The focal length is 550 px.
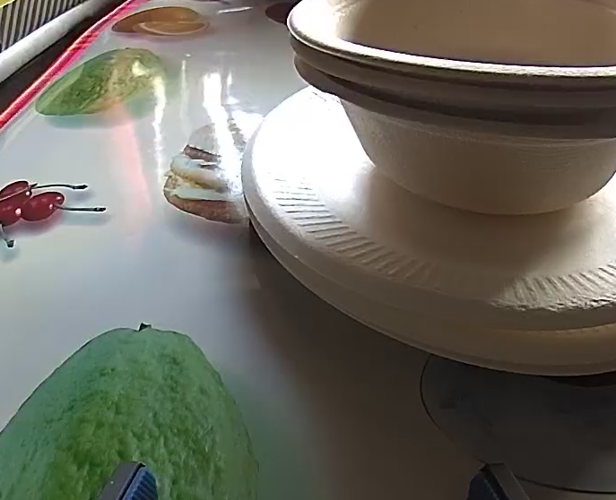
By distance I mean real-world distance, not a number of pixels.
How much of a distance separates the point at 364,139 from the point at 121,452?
4.46 inches

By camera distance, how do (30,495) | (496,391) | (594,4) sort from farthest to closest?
(594,4), (496,391), (30,495)

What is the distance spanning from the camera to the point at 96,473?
0.120 meters

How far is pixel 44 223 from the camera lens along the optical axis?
19.4 cm

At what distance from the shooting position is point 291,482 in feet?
0.391

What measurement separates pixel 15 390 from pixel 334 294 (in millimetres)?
94

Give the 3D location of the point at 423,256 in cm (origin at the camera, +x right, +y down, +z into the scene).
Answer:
(3.2, 0.2, 15.2)

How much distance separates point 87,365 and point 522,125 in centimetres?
13.0

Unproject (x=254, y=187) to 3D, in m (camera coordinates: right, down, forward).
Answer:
(-0.017, -0.020, 0.177)

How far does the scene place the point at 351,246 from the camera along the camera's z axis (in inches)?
6.05

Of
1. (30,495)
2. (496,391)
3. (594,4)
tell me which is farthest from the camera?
(594,4)

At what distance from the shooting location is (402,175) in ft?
0.551

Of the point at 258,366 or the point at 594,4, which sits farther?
the point at 594,4

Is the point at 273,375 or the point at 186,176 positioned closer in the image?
the point at 273,375

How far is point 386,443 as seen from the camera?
12.7 centimetres

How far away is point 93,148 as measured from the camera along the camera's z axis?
9.21 inches

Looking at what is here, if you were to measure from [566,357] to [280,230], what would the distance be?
8.6cm

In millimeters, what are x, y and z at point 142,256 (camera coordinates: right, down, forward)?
(-55, 1, 179)

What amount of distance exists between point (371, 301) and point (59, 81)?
256 millimetres

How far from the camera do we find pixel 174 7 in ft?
1.316

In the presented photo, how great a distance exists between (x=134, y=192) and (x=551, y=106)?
0.154m

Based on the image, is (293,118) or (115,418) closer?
(115,418)

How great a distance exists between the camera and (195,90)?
27.7cm
